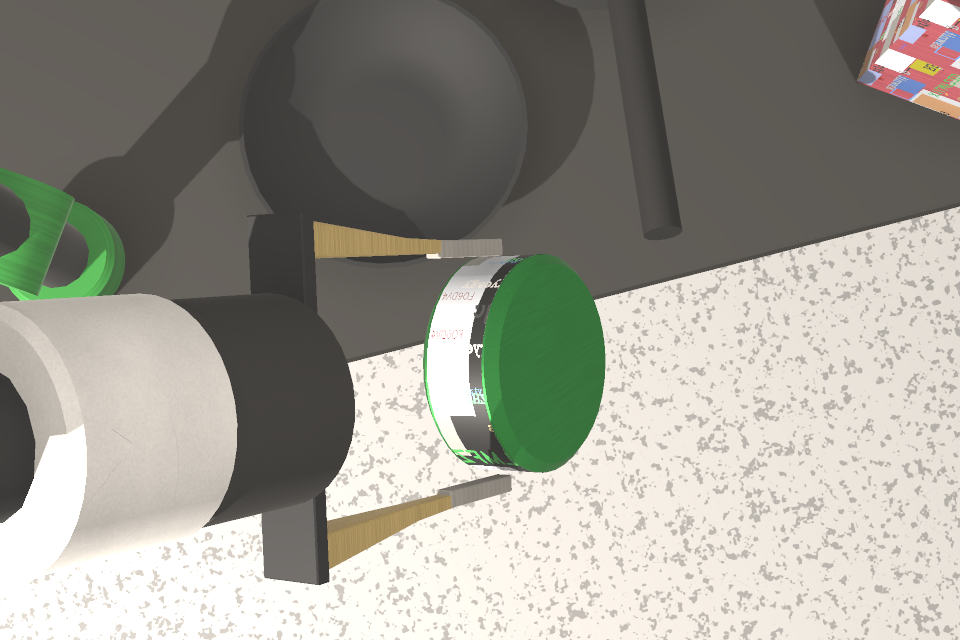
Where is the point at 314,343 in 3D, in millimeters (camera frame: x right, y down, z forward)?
(-49, 7, 429)

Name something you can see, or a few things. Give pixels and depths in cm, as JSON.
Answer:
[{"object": "can", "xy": [514, 363], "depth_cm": 53.5}]

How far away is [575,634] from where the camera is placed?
63.81 inches

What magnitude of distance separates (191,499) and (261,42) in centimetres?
59.6

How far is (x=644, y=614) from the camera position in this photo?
162.3cm

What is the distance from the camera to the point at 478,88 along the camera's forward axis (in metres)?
0.915

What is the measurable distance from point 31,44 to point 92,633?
0.881 metres

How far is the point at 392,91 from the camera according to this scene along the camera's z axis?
3.034ft

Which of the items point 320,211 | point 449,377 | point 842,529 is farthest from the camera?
point 842,529

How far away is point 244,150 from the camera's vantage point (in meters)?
0.887

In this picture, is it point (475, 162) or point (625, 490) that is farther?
point (625, 490)

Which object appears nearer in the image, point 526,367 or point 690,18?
point 526,367

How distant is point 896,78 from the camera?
2.948ft

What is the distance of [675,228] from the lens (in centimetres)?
79.8

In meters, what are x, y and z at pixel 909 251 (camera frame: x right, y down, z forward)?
(0.497, -0.079, 1.668)

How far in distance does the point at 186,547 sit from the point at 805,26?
0.990 metres

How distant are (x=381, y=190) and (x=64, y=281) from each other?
0.203 meters

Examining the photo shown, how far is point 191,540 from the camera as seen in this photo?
1.631 m
